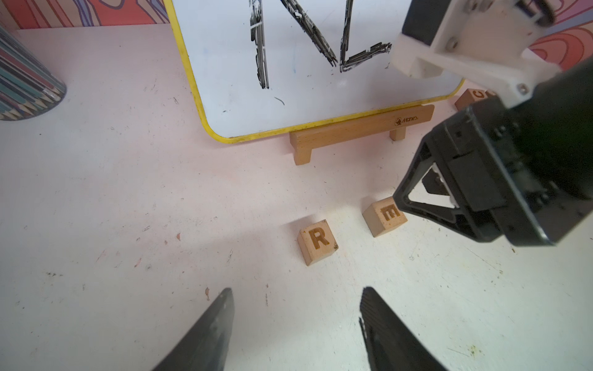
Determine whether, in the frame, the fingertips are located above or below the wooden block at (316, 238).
below
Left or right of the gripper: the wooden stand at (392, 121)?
right
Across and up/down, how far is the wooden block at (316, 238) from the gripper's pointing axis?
1.8 centimetres to the right, 4.6 centimetres down
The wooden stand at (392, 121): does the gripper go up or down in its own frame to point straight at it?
up
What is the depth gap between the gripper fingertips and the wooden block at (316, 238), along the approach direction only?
9.2 centimetres
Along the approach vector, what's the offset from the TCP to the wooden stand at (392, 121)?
19.4 centimetres
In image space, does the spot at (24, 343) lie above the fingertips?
no
